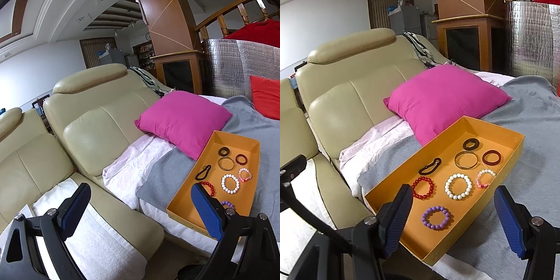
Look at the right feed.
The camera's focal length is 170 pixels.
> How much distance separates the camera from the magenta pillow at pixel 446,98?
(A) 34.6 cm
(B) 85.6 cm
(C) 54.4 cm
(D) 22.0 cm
C
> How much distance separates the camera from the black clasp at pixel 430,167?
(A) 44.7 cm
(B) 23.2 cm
A
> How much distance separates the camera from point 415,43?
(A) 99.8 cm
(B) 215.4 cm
A
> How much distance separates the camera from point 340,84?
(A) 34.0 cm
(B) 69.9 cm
B
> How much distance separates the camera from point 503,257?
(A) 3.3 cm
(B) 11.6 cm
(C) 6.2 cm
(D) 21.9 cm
D
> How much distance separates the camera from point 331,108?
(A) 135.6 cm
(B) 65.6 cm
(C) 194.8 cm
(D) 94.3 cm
B
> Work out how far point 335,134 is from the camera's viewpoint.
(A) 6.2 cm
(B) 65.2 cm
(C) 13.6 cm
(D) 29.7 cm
B
